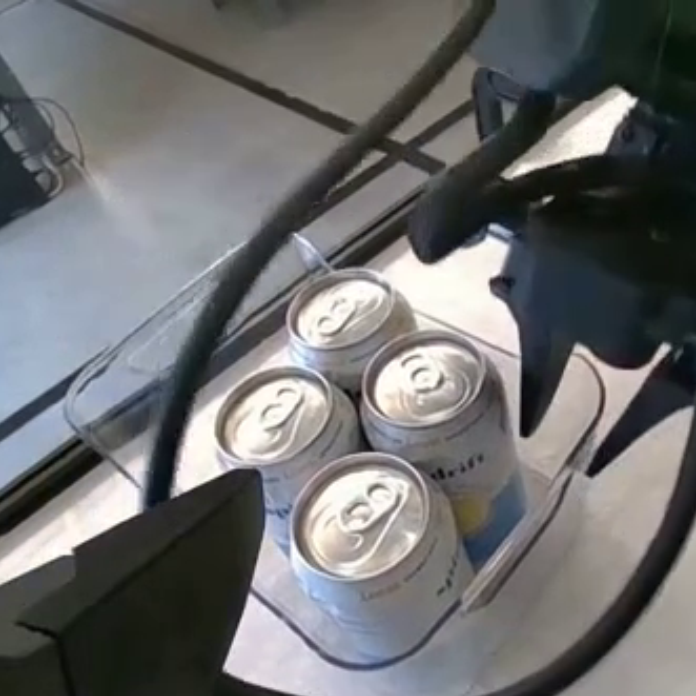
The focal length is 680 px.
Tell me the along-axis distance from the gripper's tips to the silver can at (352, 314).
0.230 metres
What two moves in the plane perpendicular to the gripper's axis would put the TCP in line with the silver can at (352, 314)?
Left: 0.051 metres, down: 0.026 metres
